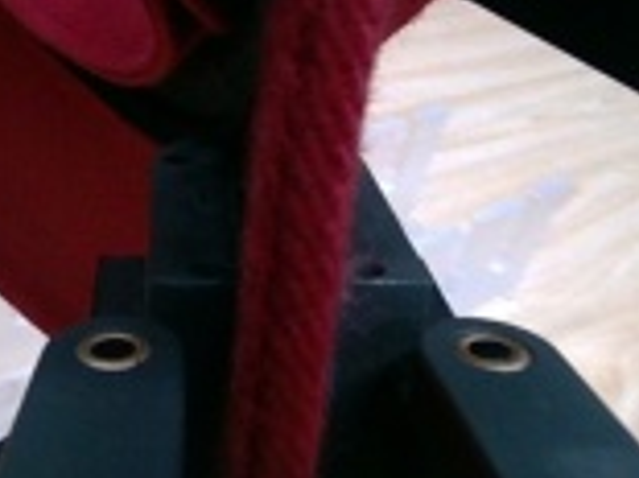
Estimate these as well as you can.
Give me the range from the camera to the spot at (624, 171). Measure in cm. 56.4
If you measured straight from the spot at (472, 51) to the spot at (364, 364) with a ruler, what would you get (cm)? 60.2
What's the straight distance from the spot at (550, 195) over to the spot at (558, 282) (cm)? 7.4
is the spot at (509, 438) nearer to camera compared to the spot at (472, 51)
Write 1 for yes and 0 for no. 1
